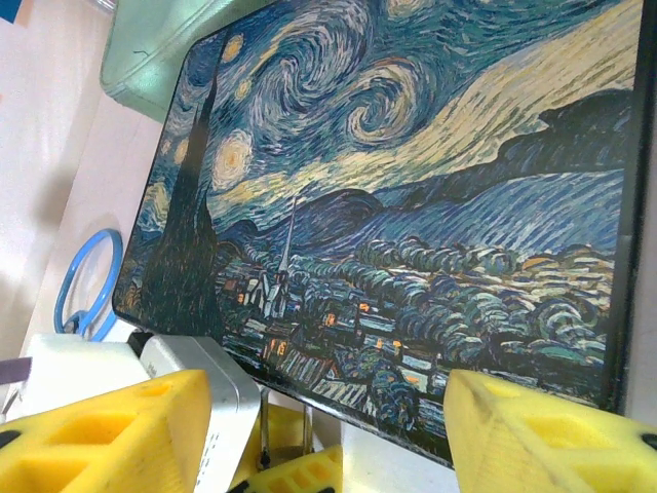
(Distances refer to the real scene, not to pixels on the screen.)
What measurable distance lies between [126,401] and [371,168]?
3.90 inches

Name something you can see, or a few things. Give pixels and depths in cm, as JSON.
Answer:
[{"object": "padlock shackle", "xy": [267, 437], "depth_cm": 20.4}, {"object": "box lid", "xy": [411, 205], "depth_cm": 12.5}]

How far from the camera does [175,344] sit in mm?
135

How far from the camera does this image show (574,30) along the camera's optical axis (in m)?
0.107

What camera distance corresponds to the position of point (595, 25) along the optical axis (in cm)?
10.5

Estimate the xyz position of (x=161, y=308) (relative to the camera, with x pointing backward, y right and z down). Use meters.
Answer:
(-0.205, -0.084, 0.032)

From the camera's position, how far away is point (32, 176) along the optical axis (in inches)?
25.15

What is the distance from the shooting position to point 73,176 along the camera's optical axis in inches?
26.88

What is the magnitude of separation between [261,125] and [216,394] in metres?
0.115

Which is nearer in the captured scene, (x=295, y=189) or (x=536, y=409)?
(x=536, y=409)

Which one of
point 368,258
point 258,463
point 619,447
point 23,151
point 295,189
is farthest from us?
point 23,151

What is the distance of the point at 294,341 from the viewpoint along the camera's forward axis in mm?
143

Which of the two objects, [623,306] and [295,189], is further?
[295,189]

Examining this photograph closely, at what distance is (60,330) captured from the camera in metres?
0.476

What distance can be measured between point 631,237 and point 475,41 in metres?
0.073

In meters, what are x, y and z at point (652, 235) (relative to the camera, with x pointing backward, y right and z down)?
(-0.150, 0.122, -0.004)

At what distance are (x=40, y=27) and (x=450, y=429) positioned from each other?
83.4 cm

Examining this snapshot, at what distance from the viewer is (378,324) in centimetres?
12.2
